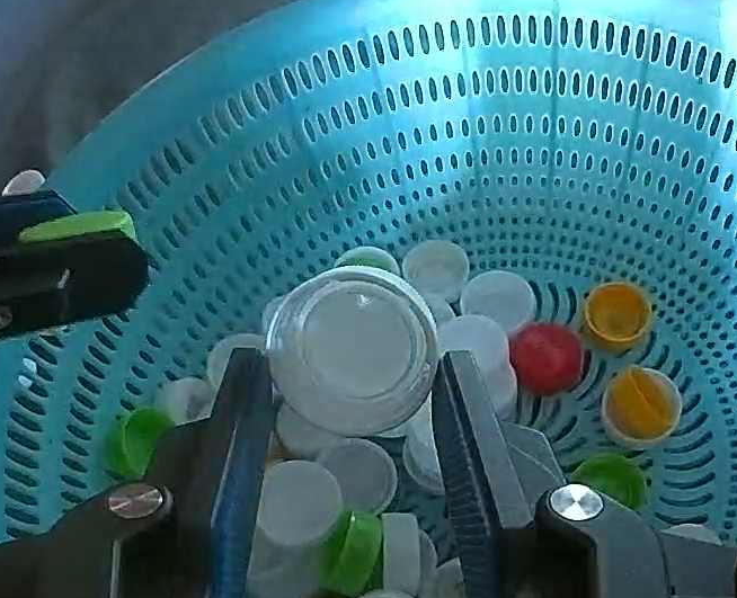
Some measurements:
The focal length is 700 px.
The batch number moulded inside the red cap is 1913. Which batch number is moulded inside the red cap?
1913
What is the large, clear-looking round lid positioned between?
The two gripper jaws
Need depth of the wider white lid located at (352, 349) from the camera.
12.2cm
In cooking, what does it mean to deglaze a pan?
It means adding liquid to a hot pan to loosen the browned bits stuck to the bottom.
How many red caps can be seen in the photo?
One red cap
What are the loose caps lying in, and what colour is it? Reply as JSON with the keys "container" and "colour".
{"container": "perforated plastic basket", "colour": "turquoise"}
